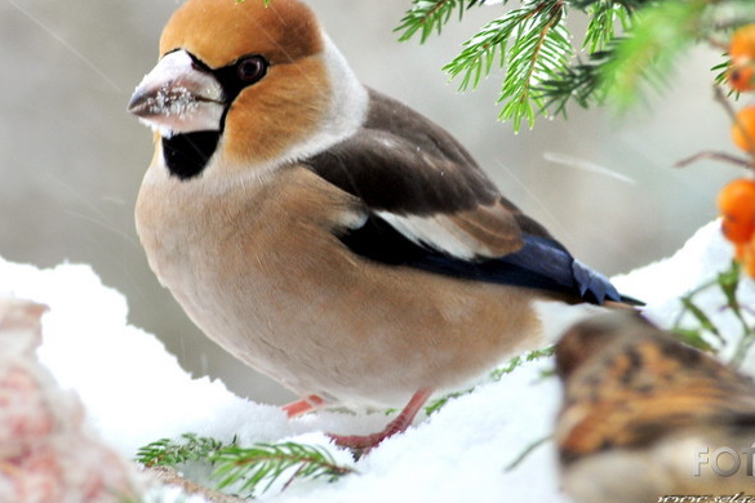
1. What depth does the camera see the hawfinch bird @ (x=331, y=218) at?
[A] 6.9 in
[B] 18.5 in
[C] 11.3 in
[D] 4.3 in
[B]
